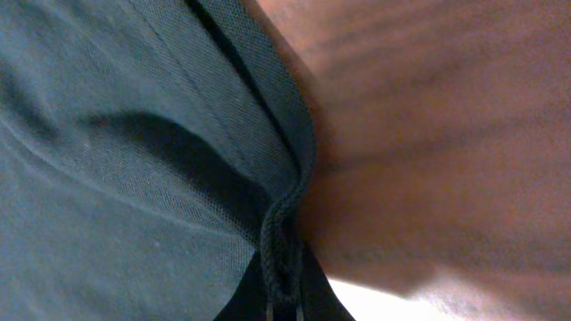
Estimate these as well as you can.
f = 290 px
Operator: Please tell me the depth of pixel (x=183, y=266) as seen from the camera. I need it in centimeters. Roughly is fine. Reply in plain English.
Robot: Along the camera's viewing axis, pixel (x=183, y=266) is 12 centimeters out.
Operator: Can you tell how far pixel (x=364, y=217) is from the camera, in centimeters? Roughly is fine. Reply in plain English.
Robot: In this image, the depth of pixel (x=364, y=217) is roughly 9 centimeters.
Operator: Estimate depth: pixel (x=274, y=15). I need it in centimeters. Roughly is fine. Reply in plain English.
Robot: The camera sees pixel (x=274, y=15) at a depth of 8 centimeters.
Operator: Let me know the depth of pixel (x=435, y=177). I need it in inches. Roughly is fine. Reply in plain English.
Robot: Pixel (x=435, y=177) is at a depth of 3 inches.
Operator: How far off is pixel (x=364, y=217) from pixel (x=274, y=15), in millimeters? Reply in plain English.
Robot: A string stretched from pixel (x=274, y=15) to pixel (x=364, y=217) would measure 66 millimeters.
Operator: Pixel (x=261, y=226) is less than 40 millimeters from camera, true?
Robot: No.
